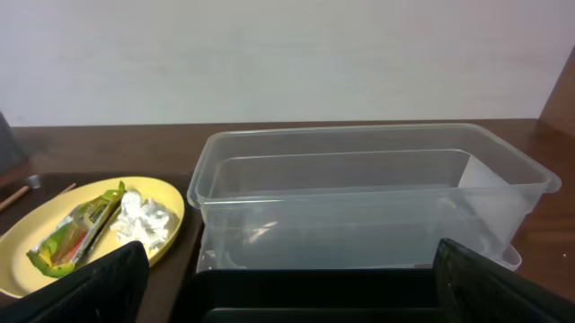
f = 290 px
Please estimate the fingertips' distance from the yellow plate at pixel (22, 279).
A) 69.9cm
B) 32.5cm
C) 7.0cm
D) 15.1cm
B)

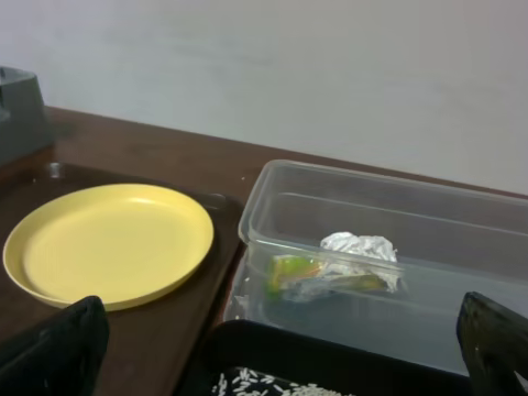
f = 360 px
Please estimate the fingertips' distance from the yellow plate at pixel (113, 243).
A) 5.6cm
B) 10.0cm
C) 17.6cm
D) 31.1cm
D)

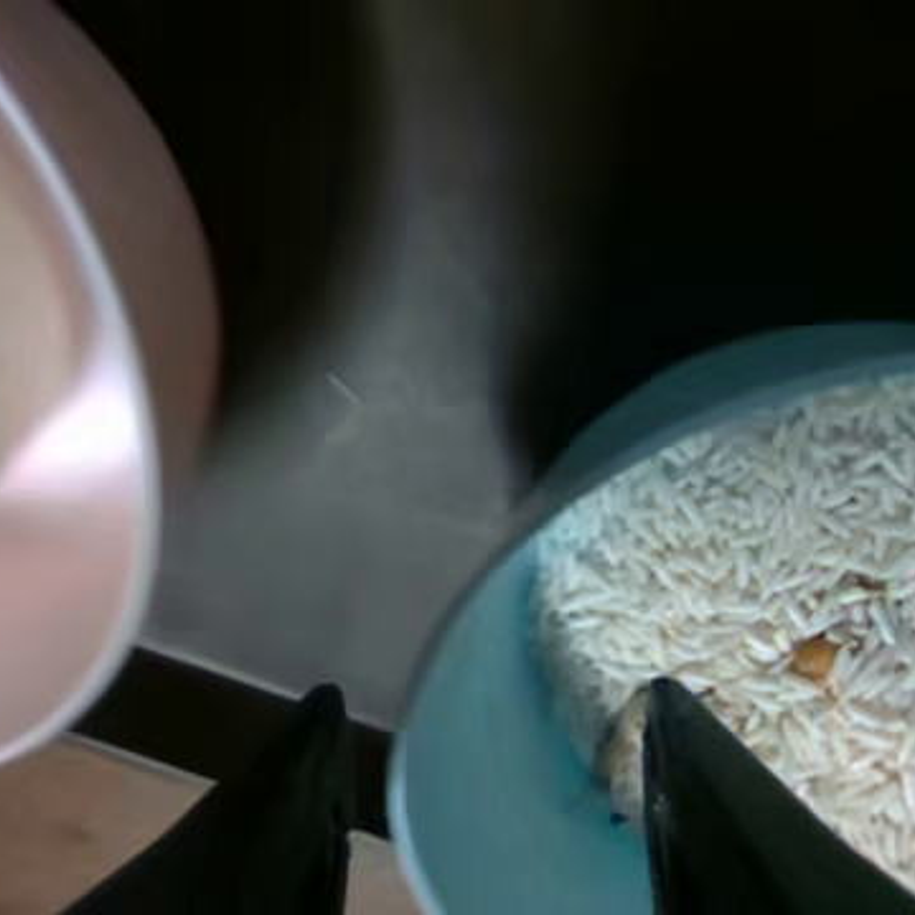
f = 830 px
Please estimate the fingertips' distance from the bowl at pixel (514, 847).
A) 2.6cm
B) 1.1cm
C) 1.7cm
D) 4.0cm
D)

